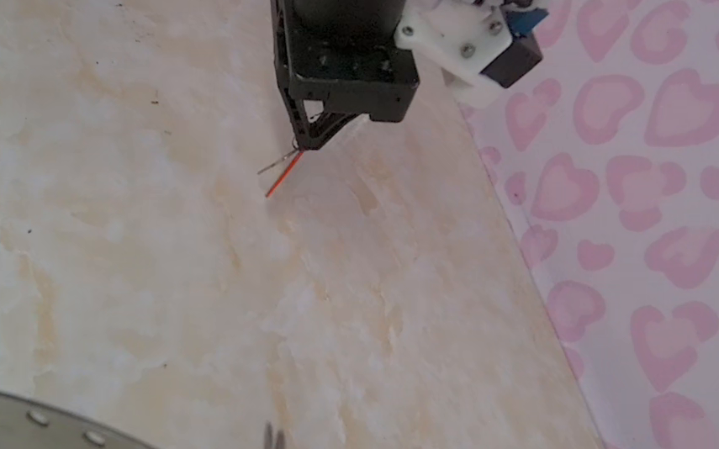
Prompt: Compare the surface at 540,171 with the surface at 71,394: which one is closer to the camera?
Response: the surface at 71,394

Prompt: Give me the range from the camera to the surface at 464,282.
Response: 21.7 inches

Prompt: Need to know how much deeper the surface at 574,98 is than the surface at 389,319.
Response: 8.8 inches

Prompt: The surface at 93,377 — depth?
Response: 10.9 inches

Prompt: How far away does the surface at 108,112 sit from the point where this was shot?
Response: 14.6 inches

